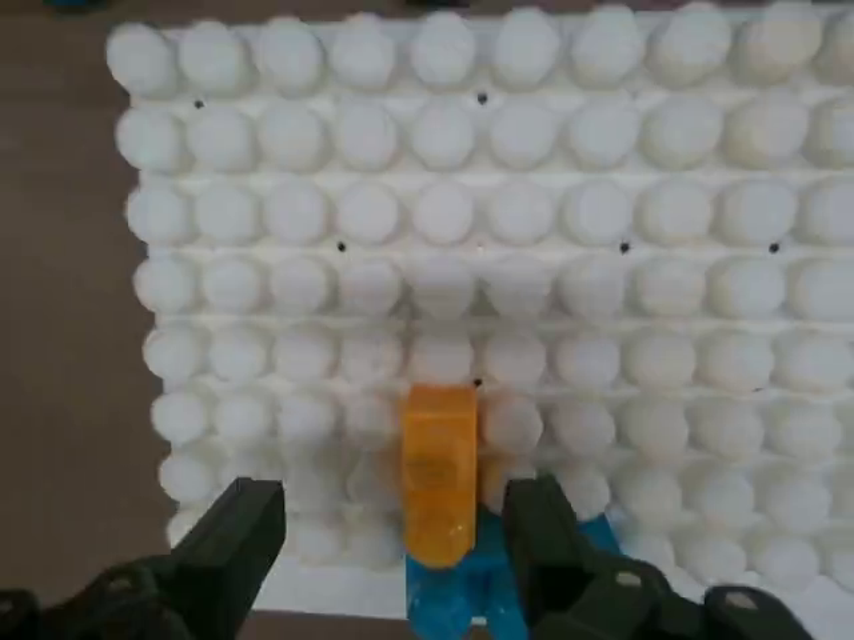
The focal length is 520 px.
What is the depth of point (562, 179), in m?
0.218
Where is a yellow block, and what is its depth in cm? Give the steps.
Pixel: (441, 467)
Edges: (439, 386), (439, 568)
Span in pixels = 568 - 386 = 182 px
Real span ≈ 7.4 cm
Distance from the camera = focal length * real span / span in pixels = 520 * 7.4 / 182 = 21.1 cm
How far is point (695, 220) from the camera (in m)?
0.204
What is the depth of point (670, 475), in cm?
23.0
